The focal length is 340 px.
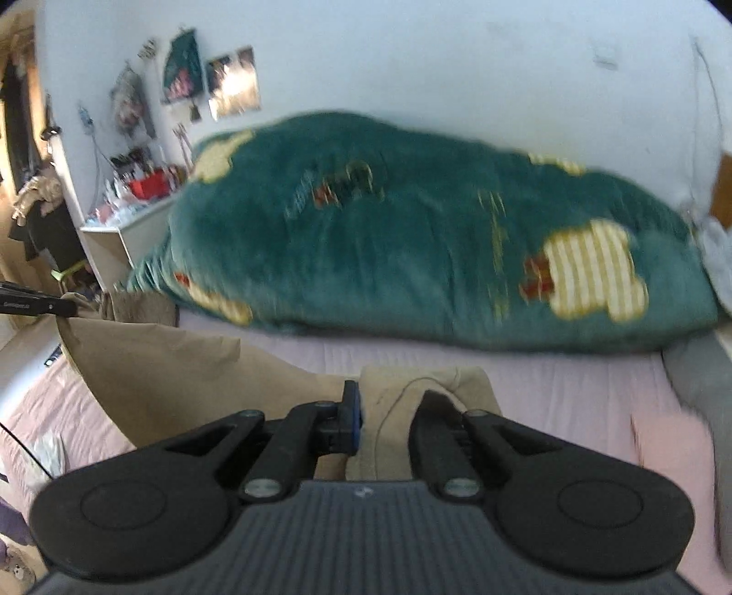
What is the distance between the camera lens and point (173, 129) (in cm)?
137.9

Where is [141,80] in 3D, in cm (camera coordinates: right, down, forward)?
(-117.4, -121.2, 119.4)

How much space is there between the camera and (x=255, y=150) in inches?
29.69

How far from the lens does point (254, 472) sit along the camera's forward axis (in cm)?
6.1

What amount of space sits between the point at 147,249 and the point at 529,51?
1686 mm

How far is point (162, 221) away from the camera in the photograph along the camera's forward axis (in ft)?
4.432

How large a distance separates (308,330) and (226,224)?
0.987 ft

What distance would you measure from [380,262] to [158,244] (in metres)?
0.720

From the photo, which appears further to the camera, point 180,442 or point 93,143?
point 93,143

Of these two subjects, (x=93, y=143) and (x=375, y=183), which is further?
(x=93, y=143)

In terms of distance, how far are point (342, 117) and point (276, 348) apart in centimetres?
69.3

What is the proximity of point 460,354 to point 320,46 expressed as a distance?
1.112m

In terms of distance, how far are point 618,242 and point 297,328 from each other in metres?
0.698

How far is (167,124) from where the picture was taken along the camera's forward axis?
4.511ft

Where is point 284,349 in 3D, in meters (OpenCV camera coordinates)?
(-0.171, 0.085, 0.723)

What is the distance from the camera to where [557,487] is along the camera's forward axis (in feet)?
0.168

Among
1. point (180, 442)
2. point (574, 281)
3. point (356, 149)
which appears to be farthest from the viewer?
point (356, 149)

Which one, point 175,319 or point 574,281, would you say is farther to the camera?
point 175,319

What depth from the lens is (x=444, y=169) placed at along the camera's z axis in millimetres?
719

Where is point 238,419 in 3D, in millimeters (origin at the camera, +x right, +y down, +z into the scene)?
(-34, 30, 85)

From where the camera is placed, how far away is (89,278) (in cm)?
193.5

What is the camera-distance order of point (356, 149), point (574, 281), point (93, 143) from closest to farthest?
point (574, 281)
point (356, 149)
point (93, 143)

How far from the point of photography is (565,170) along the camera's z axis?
704 mm
